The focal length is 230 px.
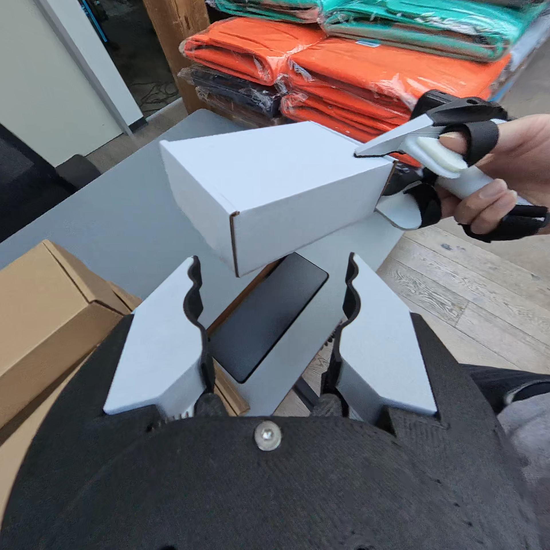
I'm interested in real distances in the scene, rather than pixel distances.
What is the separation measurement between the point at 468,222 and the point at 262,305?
1.049 feet

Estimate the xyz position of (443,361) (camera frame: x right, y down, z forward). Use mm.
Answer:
(51, 26, 69)

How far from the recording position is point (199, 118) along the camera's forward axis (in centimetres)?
74.7

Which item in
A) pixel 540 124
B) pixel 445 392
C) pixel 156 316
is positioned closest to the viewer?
pixel 445 392

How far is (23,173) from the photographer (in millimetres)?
752

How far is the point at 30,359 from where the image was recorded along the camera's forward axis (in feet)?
0.561

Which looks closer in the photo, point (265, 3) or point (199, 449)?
point (199, 449)

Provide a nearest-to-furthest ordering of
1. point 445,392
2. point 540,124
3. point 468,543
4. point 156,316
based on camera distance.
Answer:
1. point 468,543
2. point 445,392
3. point 156,316
4. point 540,124

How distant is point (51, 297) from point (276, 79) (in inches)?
22.11

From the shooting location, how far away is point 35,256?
0.214m

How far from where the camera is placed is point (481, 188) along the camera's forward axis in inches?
7.72

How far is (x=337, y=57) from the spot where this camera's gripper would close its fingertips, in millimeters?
522

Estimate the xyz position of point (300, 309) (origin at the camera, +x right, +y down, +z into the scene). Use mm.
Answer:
(48, 64, 426)

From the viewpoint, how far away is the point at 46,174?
795 millimetres

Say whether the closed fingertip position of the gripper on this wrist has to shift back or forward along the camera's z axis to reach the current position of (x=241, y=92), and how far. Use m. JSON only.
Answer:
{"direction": "forward", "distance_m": 0.426}

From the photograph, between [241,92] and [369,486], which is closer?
[369,486]

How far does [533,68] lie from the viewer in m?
1.922

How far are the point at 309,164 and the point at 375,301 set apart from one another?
0.120 meters

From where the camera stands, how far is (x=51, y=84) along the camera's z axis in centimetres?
165.6

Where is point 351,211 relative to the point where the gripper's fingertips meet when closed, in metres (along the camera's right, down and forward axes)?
(0.065, -0.039, 0.043)

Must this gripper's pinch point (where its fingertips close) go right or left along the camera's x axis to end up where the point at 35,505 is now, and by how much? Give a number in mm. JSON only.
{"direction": "left", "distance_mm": 45}

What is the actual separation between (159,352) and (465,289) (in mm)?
1433

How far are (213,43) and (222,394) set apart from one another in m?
0.783

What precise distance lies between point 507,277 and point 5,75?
318.4 cm

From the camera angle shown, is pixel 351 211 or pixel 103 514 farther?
pixel 351 211

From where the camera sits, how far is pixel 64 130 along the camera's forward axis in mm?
1839

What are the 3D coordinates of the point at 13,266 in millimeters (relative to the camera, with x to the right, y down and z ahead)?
(-239, -8, 210)
